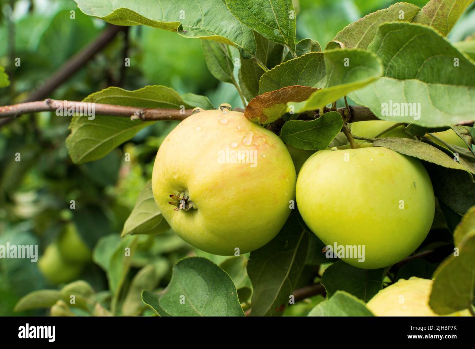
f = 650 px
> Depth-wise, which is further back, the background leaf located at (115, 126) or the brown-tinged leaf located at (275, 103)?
The background leaf.
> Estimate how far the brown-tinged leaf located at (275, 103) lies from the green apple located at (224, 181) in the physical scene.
0.046 metres.
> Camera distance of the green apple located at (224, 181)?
0.306 metres.
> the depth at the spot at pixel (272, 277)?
0.362 metres.
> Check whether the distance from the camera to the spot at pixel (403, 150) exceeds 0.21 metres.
Yep.
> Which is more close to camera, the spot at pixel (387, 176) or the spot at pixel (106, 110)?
The spot at pixel (387, 176).
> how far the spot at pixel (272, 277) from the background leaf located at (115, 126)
0.128 metres.
